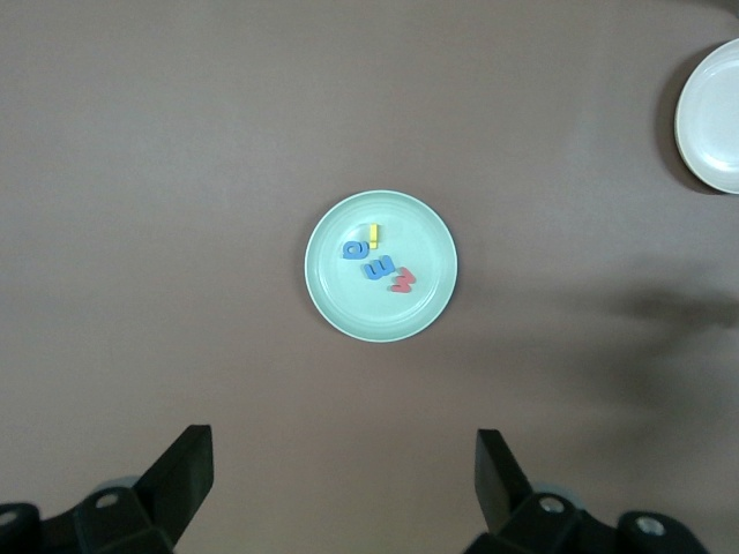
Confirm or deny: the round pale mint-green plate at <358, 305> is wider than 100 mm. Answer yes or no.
yes
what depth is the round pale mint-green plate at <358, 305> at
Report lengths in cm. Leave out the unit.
61.2
